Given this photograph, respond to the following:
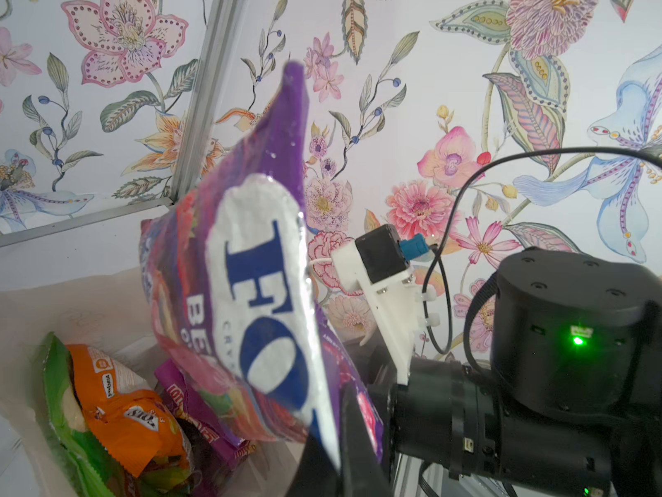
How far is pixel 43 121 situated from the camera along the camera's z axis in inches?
16.81

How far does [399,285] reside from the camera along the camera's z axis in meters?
0.19

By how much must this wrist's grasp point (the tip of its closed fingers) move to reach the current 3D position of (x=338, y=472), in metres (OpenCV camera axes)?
(-0.001, -0.003, -0.035)

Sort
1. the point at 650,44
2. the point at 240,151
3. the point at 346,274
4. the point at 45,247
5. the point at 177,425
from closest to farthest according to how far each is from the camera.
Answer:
the point at 240,151 < the point at 346,274 < the point at 177,425 < the point at 650,44 < the point at 45,247

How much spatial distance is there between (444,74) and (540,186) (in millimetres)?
203

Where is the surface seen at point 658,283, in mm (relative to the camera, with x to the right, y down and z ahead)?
(155, 15, 127)

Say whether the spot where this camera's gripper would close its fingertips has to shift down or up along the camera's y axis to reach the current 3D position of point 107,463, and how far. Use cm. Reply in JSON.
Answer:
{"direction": "down", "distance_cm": 10.0}

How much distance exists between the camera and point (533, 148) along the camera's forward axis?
1.228ft

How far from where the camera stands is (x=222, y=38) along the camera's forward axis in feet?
1.69

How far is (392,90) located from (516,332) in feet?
1.31

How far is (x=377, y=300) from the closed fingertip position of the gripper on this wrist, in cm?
8.7

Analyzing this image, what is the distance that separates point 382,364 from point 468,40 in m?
0.41

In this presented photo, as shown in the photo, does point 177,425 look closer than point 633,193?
Yes

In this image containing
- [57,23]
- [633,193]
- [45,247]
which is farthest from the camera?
[45,247]

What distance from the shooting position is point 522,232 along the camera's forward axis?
0.41m

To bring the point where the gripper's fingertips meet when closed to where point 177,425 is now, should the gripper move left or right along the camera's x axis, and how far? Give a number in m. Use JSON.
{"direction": "left", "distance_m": 0.143}

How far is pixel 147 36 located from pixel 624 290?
639 mm

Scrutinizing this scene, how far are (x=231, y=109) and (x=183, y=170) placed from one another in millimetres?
191

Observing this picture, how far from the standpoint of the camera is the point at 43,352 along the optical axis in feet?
0.75

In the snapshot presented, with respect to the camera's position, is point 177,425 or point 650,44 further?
point 650,44

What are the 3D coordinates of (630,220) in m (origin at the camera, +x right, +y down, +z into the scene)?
(0.393, -0.034, 0.352)

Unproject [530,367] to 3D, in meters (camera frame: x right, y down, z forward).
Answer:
(0.097, 0.053, 0.133)

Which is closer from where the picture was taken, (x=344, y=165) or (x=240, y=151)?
(x=240, y=151)

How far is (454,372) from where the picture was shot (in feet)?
0.58

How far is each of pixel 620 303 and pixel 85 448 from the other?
1.093 feet

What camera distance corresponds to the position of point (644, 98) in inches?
12.27

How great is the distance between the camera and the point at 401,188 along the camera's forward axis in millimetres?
475
